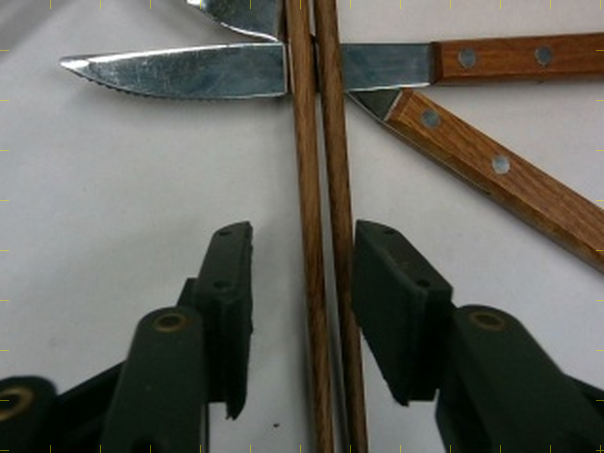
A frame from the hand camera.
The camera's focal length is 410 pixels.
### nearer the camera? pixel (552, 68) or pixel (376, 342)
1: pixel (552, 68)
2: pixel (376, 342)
2

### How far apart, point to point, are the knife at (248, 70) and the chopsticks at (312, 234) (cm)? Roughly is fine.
5 cm

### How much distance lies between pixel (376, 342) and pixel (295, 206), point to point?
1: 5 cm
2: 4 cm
1

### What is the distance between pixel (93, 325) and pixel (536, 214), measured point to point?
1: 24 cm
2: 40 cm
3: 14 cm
3

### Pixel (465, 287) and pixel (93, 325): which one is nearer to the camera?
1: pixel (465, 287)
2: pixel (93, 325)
2

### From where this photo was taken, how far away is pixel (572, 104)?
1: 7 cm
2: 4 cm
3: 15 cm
3

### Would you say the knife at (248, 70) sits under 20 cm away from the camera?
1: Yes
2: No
1

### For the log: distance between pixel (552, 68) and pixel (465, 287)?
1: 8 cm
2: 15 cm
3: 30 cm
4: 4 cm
1

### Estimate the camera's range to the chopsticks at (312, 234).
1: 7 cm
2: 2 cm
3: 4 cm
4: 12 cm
4

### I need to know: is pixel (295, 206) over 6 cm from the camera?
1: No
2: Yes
2

